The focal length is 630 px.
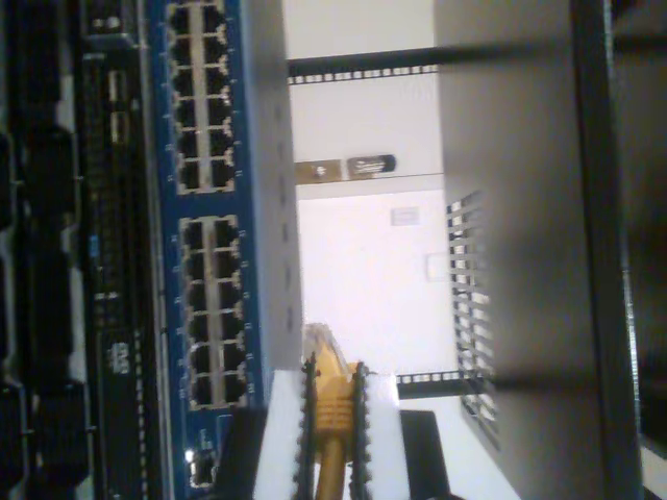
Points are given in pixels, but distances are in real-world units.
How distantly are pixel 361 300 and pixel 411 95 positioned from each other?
120.8cm

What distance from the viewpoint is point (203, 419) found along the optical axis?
29.0 centimetres

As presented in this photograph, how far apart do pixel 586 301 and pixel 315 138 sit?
130.55 inches

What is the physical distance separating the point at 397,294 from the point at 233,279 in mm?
3159

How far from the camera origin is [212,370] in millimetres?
291

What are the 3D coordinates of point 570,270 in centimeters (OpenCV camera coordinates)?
(11.5, 1.1, 32.1)

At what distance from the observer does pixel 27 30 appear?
0.28 meters

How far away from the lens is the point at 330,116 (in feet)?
11.69

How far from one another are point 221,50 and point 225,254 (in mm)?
94

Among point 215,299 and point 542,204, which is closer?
point 215,299

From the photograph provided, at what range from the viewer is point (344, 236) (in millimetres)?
3473

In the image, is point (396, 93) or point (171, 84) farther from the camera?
point (396, 93)

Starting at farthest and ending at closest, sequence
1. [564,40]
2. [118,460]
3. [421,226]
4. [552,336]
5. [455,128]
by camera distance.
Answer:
[421,226] → [455,128] → [552,336] → [564,40] → [118,460]

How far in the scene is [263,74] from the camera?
1.134 ft

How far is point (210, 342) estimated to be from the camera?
0.29m

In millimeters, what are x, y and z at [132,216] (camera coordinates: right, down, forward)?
(-93, -14, 283)

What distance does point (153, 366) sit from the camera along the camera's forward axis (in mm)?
281

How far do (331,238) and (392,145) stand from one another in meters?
0.63

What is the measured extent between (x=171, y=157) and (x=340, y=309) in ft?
10.20

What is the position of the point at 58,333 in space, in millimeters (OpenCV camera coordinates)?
(-122, 37, 277)

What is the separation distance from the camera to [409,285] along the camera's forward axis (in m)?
3.44

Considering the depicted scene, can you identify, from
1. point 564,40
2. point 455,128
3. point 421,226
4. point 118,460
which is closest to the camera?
point 118,460

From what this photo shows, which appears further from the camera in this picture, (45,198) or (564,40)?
(564,40)
